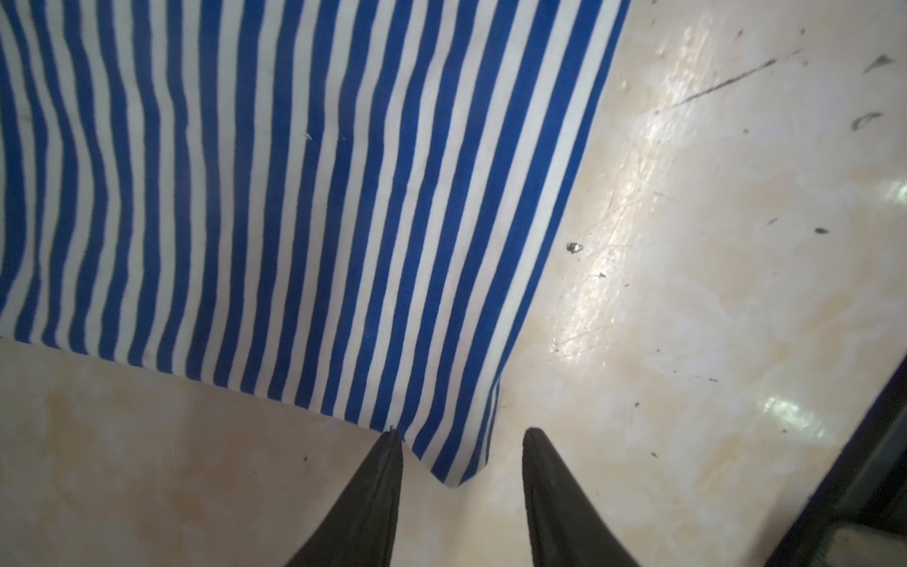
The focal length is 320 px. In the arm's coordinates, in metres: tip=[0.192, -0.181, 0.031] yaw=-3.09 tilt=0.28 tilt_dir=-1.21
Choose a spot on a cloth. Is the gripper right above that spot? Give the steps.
Cloth: pixel (288, 178)
Spot straight below the gripper: (458, 409)
Error right in the image: about -0.054 m
Error up in the image: about 0.077 m
Image right, in the arm's axes = (cos(yaw), sin(yaw)) = (cos(-3.09), sin(-3.09)) = (-0.999, -0.052)
Image up, in the arm's axes = (-sin(yaw), cos(yaw)) = (0.052, -0.999)
Move = error right * image right + error up * image up = -0.054 * (-0.999, -0.052) + 0.077 * (0.052, -0.999) = (0.058, -0.074) m
New position = tip + move = (0.192, -0.181) + (0.058, -0.074) = (0.250, -0.255) m
Distance to move = sqrt(0.058^2 + (-0.074)^2) = 0.094 m
Lined up (within 0.02 m)? 0.094 >= 0.02, so no
